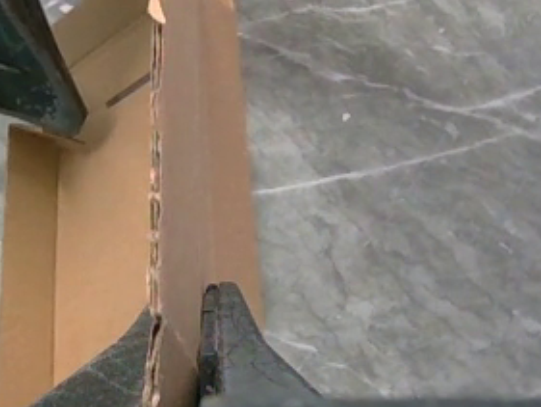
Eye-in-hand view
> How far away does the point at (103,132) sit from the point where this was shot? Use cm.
37.8
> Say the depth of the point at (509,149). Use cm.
38.7
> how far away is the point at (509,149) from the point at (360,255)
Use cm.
9.4
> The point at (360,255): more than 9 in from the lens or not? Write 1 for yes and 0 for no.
1
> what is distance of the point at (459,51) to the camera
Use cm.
41.2
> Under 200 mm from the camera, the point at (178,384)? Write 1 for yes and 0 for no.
1
